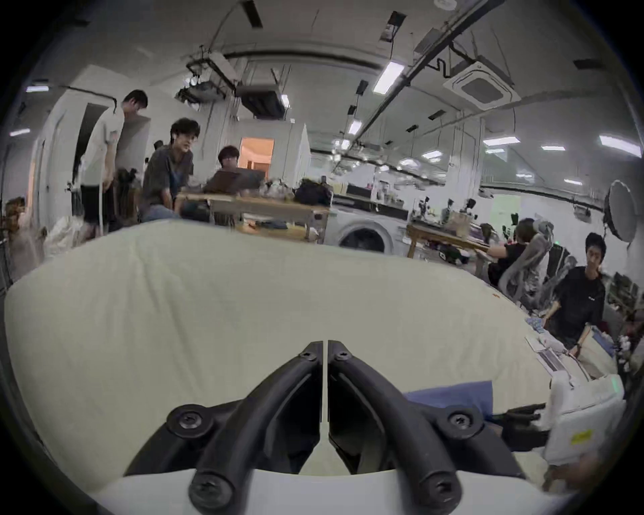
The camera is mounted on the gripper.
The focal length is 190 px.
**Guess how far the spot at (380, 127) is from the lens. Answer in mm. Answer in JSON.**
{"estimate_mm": 6961}

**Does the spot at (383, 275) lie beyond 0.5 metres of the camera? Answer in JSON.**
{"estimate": true}

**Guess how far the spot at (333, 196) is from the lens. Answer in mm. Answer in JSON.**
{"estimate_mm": 1218}

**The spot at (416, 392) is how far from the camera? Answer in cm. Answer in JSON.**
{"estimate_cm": 22.3}

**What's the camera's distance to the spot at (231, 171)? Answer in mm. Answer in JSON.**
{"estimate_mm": 1096}

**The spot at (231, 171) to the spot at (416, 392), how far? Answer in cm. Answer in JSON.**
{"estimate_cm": 139.2}

